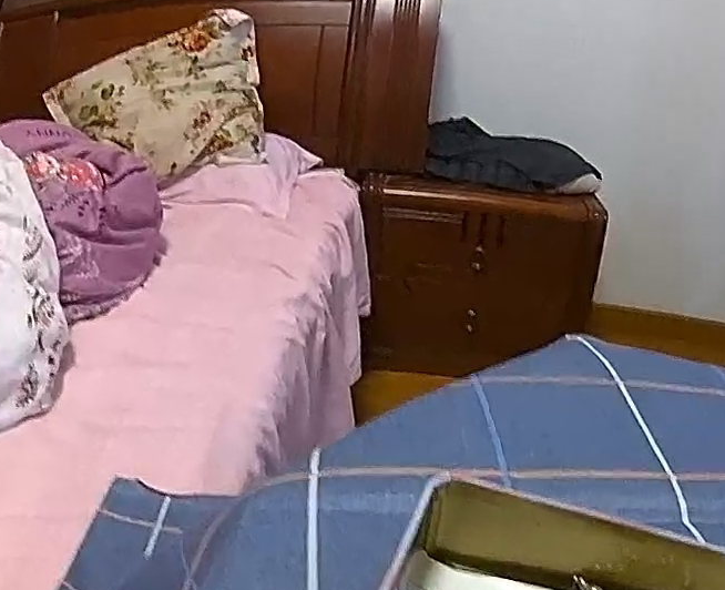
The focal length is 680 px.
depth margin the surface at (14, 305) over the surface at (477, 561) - 0.41 metres
